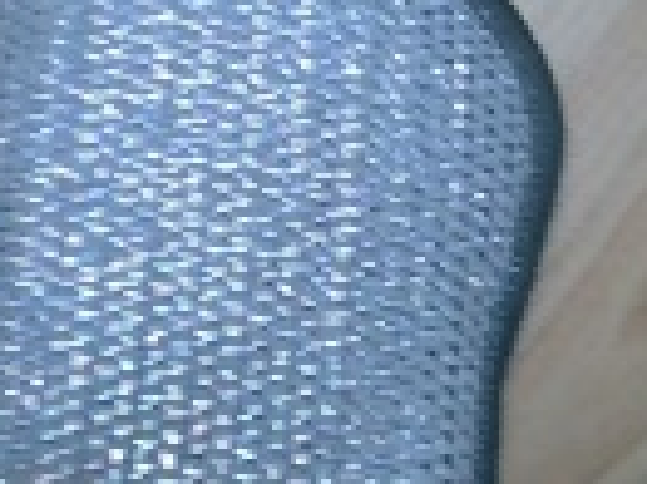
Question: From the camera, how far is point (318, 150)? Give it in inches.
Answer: The depth is 7 in.

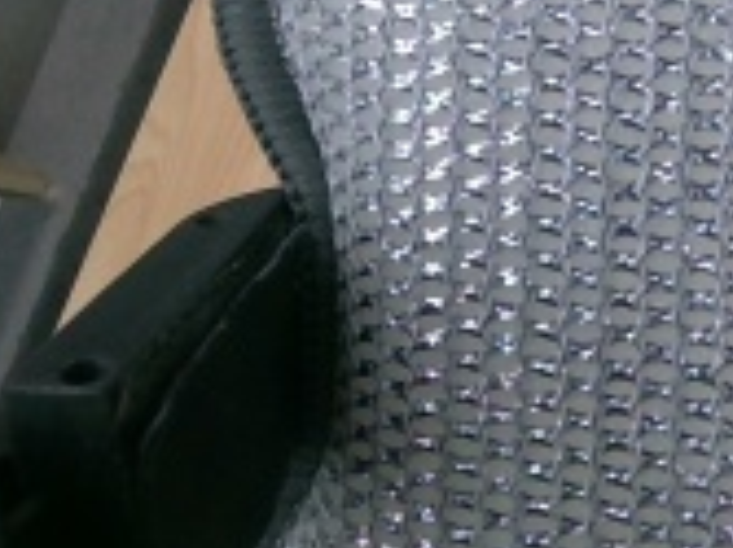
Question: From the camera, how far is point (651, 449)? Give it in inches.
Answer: The depth is 3 in.

